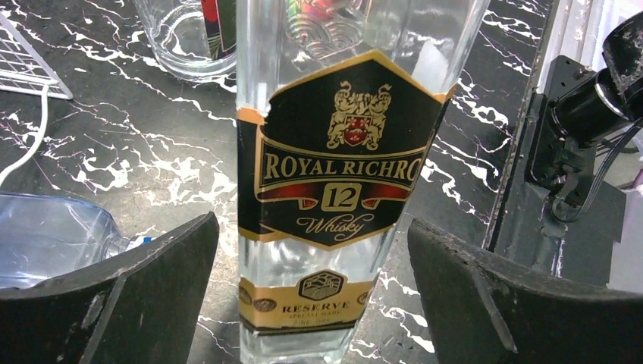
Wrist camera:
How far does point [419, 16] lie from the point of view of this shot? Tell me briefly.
The camera sees point [419, 16] at a depth of 8.0 cm.

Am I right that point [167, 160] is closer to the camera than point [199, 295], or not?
No

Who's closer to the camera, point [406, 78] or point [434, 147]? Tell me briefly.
Of the two, point [406, 78] and point [434, 147], the one nearest the camera is point [406, 78].

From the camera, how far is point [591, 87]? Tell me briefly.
The camera sees point [591, 87] at a depth of 32.8 cm.

